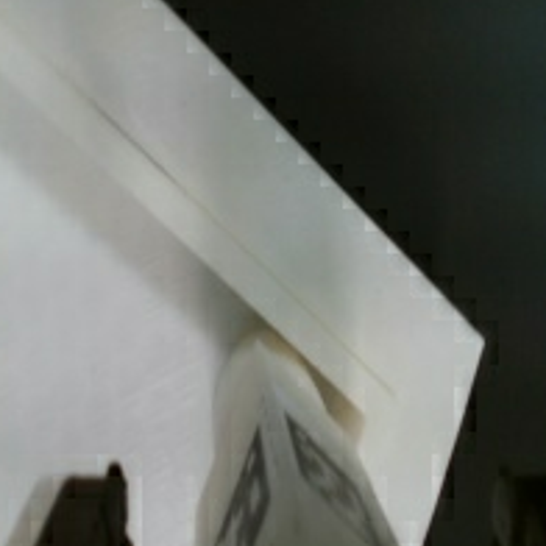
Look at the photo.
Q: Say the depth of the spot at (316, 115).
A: About 5.5 inches.
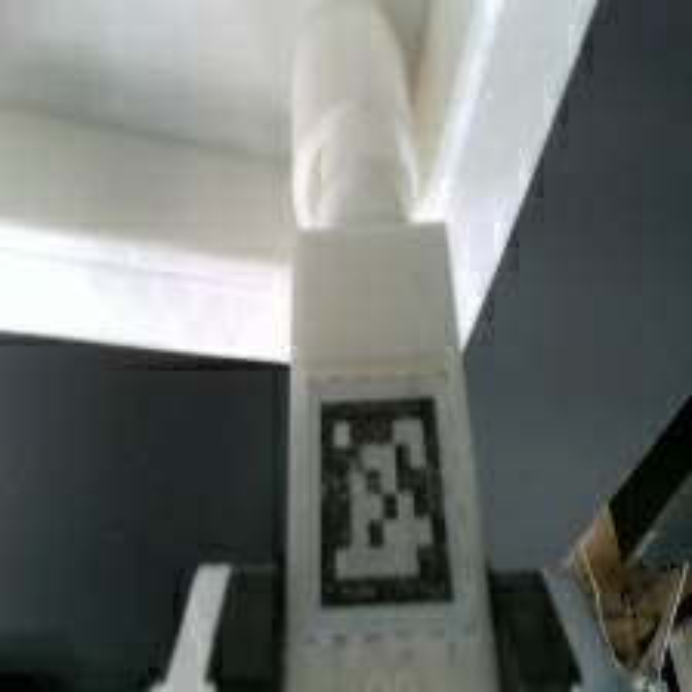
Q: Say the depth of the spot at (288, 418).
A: About 8.9 inches.
